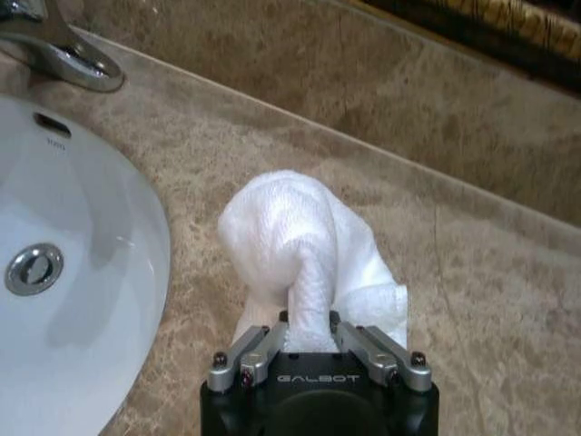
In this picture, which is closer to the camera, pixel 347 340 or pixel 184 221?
pixel 347 340

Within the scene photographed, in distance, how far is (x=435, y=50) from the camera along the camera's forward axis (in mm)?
339

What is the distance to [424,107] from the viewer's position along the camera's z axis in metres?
0.38

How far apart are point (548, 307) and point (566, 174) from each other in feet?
0.46

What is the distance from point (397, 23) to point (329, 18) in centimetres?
7.7

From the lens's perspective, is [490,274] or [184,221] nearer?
[184,221]

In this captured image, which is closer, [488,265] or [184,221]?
[184,221]

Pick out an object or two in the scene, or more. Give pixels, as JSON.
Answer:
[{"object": "white terry towel", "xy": [304, 249]}]

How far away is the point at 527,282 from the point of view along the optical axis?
0.36 m

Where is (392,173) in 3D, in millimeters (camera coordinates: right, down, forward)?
(134, -47, 405)

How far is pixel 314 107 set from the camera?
407 millimetres

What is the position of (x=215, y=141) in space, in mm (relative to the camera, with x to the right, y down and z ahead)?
(-100, -73, 371)

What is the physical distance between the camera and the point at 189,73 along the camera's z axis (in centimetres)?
41.6

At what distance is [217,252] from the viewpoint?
29.4cm

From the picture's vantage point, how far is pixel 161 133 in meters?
0.36

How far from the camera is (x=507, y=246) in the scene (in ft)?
1.26

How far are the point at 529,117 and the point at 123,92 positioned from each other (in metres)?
0.51

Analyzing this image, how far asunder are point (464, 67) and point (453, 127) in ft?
0.20
